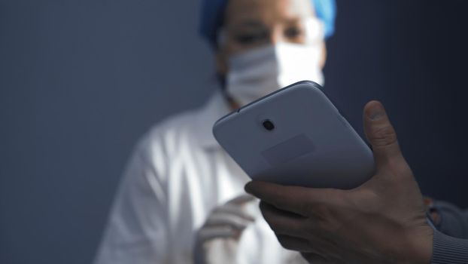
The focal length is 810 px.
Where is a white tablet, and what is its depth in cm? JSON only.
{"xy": [296, 139], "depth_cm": 80.9}
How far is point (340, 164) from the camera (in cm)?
81.9
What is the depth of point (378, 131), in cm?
77.3
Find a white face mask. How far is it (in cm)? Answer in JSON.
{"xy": [273, 69], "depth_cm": 121.9}
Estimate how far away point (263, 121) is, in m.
0.804
